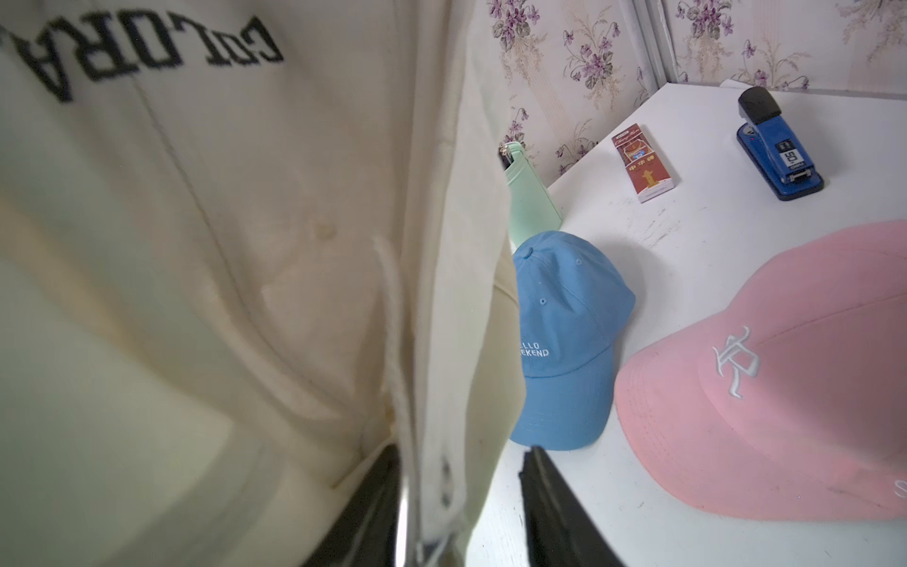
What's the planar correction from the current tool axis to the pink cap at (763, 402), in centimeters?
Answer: right by 21.9, down by 8.6
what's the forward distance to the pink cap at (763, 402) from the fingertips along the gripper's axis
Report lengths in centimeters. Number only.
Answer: 10.7
